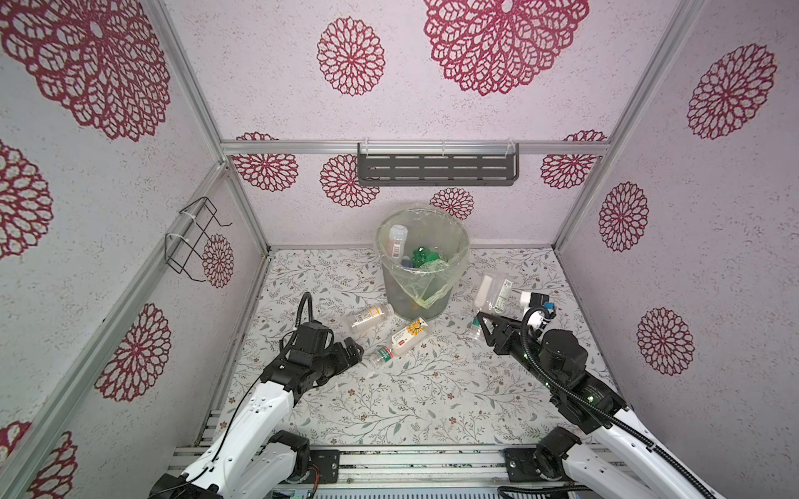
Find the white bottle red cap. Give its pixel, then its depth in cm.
(397, 238), 91.7 cm
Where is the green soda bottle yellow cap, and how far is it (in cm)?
(420, 255), 88.9 cm
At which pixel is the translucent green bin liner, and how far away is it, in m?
(423, 248), 0.900 m
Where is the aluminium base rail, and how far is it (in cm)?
(328, 467), 74.5 cm
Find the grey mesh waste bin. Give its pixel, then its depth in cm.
(422, 251), 89.7 cm
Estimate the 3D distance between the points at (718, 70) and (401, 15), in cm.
69.4
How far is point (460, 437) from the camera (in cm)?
79.8
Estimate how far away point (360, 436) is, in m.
0.802
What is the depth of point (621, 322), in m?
0.945
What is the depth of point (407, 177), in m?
0.941
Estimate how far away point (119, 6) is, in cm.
62.3
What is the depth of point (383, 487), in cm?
73.0
